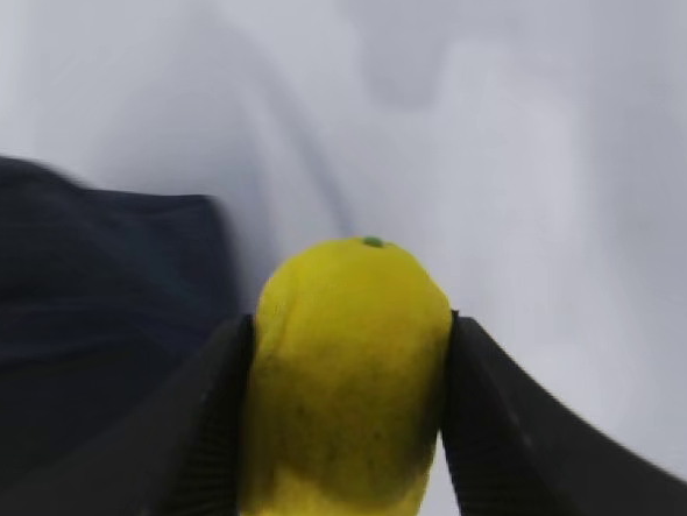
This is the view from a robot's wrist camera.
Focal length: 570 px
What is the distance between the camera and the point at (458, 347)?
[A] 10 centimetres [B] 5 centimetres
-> [A]
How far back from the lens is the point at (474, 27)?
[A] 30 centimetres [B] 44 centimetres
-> [A]
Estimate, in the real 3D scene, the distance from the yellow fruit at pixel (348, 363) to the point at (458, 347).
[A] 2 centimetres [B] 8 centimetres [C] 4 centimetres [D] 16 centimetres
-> [A]
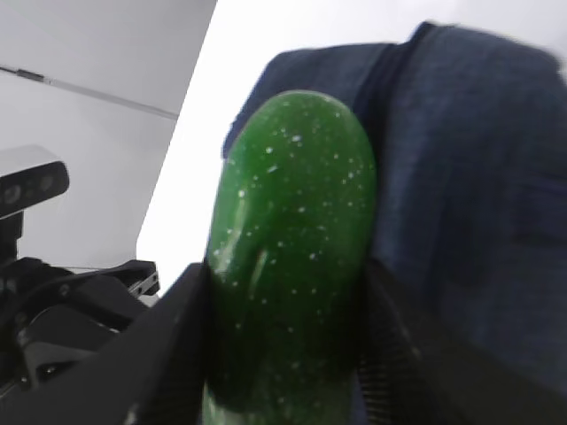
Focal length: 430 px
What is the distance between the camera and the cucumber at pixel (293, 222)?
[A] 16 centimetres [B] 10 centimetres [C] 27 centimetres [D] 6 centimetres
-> [B]
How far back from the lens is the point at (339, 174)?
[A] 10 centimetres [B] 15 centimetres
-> [A]
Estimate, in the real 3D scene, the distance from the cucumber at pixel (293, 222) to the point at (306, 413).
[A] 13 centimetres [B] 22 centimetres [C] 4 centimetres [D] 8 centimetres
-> [C]
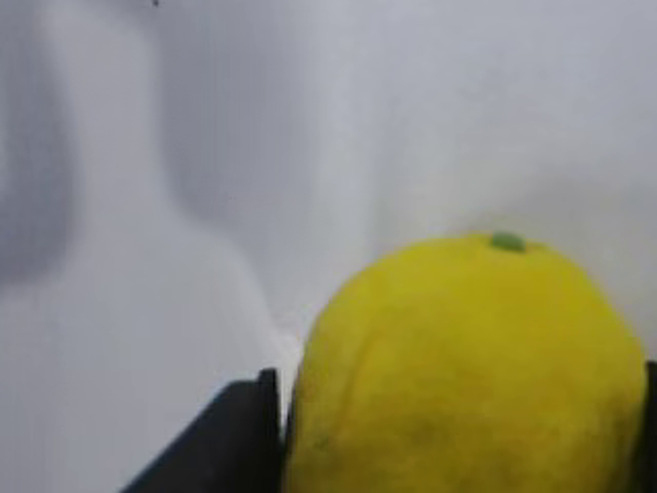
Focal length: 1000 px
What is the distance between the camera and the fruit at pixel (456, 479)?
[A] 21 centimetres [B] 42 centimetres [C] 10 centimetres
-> [C]
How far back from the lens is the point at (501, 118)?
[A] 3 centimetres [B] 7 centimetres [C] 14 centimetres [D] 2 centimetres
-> [C]
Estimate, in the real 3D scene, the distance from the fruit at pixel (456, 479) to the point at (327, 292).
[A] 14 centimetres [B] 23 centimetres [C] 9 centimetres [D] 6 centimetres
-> [D]
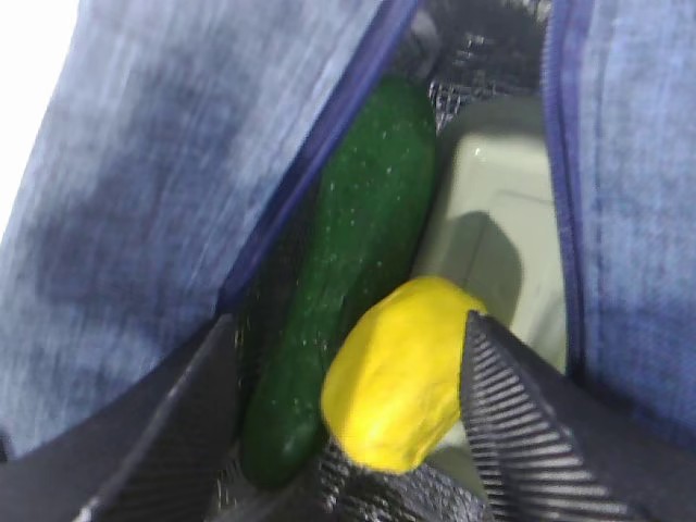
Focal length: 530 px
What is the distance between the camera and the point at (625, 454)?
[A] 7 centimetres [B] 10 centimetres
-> [A]
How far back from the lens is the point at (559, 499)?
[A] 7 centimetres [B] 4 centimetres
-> [A]
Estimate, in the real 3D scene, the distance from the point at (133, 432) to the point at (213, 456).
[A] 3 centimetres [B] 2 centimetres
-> [A]
